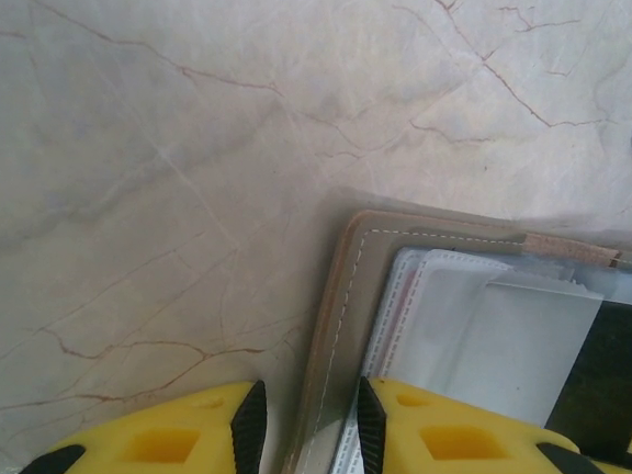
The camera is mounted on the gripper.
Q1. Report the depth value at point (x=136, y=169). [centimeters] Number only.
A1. 6.4

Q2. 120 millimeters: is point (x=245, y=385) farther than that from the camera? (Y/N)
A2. N

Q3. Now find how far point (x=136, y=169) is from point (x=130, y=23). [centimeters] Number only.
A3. 2.0

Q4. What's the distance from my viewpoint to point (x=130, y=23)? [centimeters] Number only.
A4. 5.7

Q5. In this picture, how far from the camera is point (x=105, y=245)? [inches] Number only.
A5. 2.6

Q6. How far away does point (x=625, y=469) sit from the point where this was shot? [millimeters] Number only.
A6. 118

